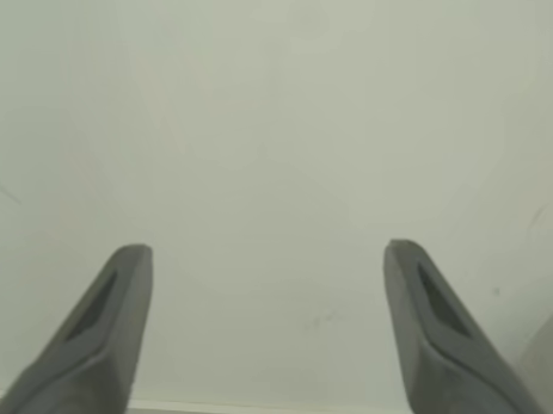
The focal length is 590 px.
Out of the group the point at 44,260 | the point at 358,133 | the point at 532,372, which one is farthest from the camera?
the point at 44,260

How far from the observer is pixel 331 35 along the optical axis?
53.1 centimetres

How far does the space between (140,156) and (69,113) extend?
81 millimetres

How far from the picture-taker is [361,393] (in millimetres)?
661

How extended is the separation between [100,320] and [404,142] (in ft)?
1.61

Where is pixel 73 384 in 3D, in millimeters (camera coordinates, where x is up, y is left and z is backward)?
(-25, 28, -80)

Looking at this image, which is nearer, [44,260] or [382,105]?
[382,105]

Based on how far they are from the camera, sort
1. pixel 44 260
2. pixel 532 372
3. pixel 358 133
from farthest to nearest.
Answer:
pixel 44 260, pixel 358 133, pixel 532 372

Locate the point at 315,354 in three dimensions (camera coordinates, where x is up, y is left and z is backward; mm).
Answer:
(-167, -45, -652)

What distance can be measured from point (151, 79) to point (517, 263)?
401 mm

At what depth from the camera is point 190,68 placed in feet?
1.84

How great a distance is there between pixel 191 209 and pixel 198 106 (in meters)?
0.11

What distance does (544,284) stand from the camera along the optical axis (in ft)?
1.90

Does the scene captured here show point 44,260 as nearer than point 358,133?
No

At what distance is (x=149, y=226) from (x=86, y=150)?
0.10 m

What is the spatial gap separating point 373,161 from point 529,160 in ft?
0.47

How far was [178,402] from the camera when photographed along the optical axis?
709 mm

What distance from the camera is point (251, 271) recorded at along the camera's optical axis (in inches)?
24.67

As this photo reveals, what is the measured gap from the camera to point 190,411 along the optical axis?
0.70 metres

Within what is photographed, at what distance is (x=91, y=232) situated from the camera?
642 millimetres

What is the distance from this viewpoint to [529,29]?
0.50m

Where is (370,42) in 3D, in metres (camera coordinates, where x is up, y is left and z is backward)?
(0.145, -0.084, -0.527)
